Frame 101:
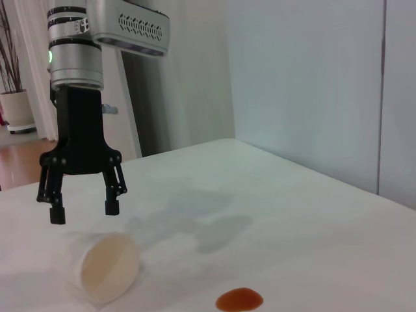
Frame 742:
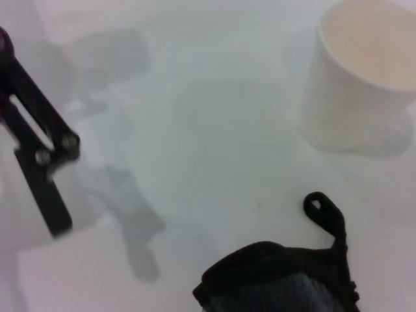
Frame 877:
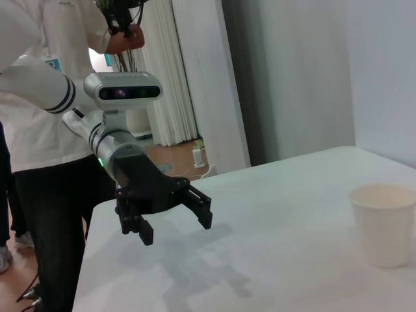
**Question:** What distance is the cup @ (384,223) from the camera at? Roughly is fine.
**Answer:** It's roughly 44 cm from the lens.

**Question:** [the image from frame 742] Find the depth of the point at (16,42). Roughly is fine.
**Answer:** It's 31 cm away.

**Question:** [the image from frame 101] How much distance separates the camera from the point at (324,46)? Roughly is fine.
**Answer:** It's about 67 cm away.

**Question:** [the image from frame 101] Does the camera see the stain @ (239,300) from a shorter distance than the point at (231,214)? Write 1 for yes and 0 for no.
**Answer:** 1

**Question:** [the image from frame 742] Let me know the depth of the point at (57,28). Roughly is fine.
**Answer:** About 32 cm from the camera.

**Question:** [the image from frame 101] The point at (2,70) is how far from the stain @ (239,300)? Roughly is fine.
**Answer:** The distance is about 479 cm.

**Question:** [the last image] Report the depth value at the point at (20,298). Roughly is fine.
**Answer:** Close to 192 cm.

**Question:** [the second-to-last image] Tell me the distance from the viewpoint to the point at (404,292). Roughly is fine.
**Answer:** That's 25 cm.

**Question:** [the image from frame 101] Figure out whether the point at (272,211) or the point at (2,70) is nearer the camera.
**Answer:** Going with the point at (272,211).

